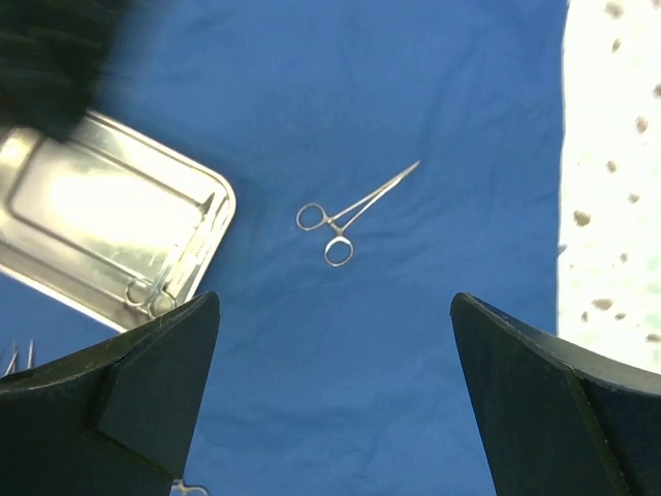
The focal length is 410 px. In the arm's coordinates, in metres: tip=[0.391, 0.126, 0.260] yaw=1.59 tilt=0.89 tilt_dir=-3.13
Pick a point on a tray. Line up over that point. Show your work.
Tray: pixel (114, 221)
Where the gripper would land: (334, 275)
Offset right in the picture ≈ -0.210 m
Offset up in the picture ≈ 0.051 m
Picture right, in the arm's axes = (cos(yaw), sin(yaw)) = (cos(1.59), sin(1.59)) = (-0.019, 1.000)
Picture up, in the arm's axes = (-sin(yaw), cos(yaw)) = (-1.000, -0.019)
Move = offset right × picture right + offset up × picture up = -0.210 × (-0.019, 1.000) + 0.051 × (-1.000, -0.019) = (-0.047, -0.211) m
New position = tip + move = (0.391, 0.126) + (-0.047, -0.211) = (0.344, -0.085) m
Length of the move = √((-0.047)² + (-0.211)²) = 0.216 m
Lined up to begin with (within 0.02 m)? 0.216 ≥ 0.02, so no
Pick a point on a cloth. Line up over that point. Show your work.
Cloth: pixel (308, 100)
Where the gripper would land: (334, 275)
Offset right in the picture ≈ -0.025 m
Offset up in the picture ≈ 0.166 m
Picture right, in the arm's axes = (cos(yaw), sin(yaw)) = (cos(1.59), sin(1.59)) = (-0.019, 1.000)
Picture up, in the arm's axes = (-sin(yaw), cos(yaw)) = (-1.000, -0.019)
Move = offset right × picture right + offset up × picture up = -0.025 × (-0.019, 1.000) + 0.166 × (-1.000, -0.019) = (-0.166, -0.028) m
New position = tip + move = (0.391, 0.126) + (-0.166, -0.028) = (0.225, 0.098) m
Length of the move = √((-0.166)² + (-0.028)²) = 0.168 m
Lined up to begin with (within 0.02 m)? 0.168 ≥ 0.02, so no
